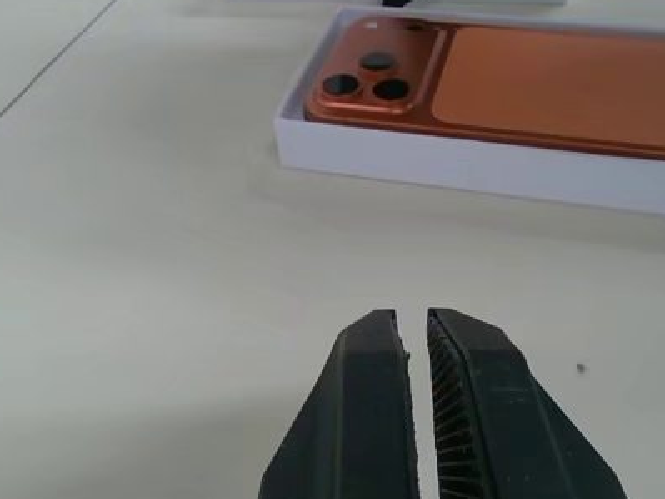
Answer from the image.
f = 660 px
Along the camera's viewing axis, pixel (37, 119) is 0.275 metres out.
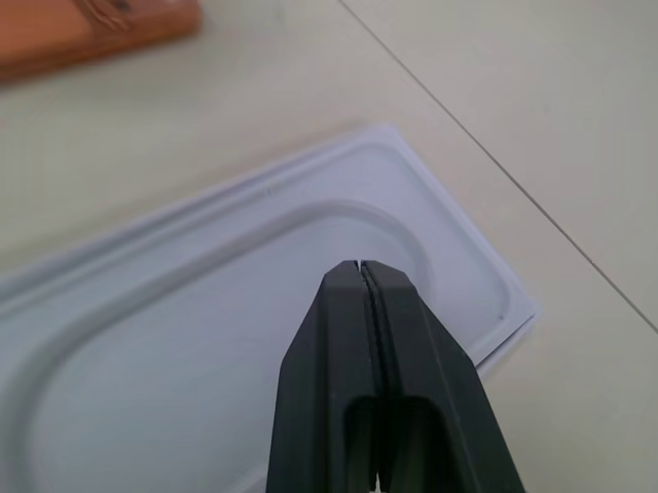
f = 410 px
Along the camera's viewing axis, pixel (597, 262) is 0.179 metres out.
